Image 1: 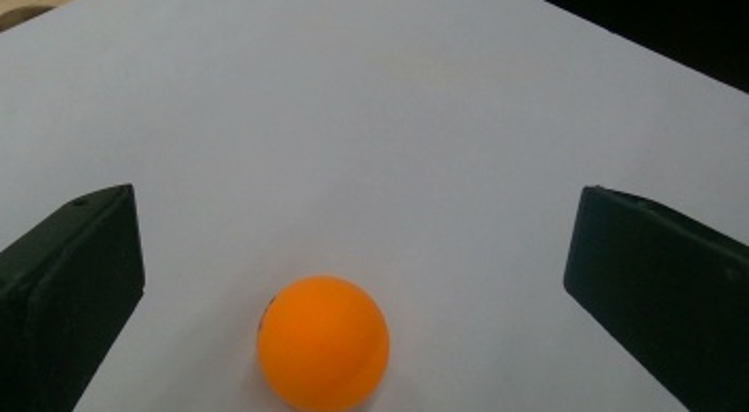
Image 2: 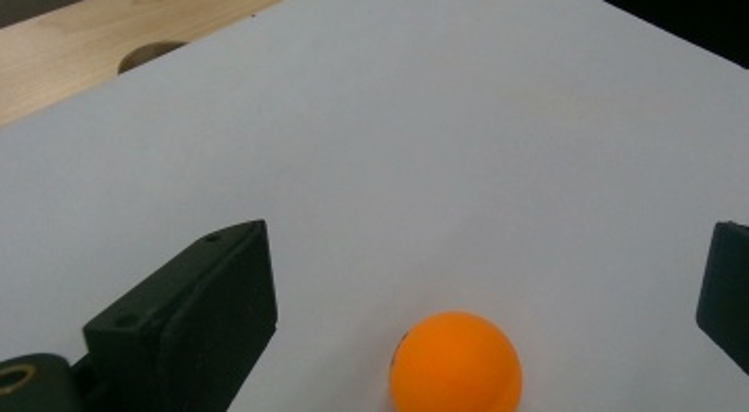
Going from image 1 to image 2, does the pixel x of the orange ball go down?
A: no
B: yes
A
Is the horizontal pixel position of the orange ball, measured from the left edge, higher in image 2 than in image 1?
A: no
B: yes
B
